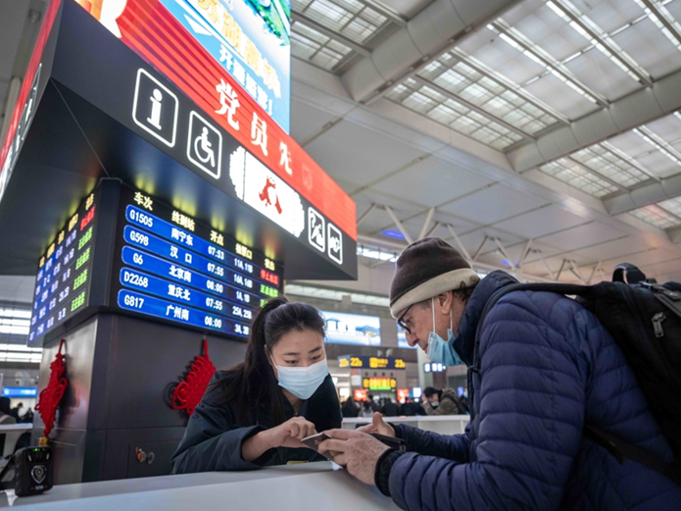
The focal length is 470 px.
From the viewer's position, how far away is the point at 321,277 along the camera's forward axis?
524 cm

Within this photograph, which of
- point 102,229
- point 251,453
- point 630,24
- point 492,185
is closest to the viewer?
point 251,453

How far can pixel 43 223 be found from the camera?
3.72 m

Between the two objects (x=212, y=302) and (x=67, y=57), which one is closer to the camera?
(x=67, y=57)

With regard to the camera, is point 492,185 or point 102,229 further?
point 492,185

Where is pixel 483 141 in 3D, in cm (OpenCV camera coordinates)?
(264, -210, 877)

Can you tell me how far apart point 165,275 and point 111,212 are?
1.78ft

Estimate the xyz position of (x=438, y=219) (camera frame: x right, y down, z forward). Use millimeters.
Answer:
(2387, -885, 11562)

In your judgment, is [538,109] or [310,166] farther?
[538,109]

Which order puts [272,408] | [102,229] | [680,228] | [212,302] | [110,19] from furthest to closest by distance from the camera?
[680,228]
[212,302]
[102,229]
[110,19]
[272,408]

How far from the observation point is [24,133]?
243 cm

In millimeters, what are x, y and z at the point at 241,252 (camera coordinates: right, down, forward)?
(-866, -26, 4156)

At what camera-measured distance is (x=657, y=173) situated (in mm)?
10148

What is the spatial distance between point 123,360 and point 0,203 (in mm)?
1461

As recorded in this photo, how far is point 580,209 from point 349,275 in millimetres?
8044

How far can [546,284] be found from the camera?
1100 millimetres

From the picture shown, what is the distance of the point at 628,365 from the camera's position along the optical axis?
1033 mm

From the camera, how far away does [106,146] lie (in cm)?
252

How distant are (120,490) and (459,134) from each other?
8.31 metres

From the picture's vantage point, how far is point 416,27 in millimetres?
5878

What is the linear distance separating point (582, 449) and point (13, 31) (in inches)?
271

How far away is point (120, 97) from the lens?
2.25 metres

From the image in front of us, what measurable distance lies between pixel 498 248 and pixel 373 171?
6405 mm
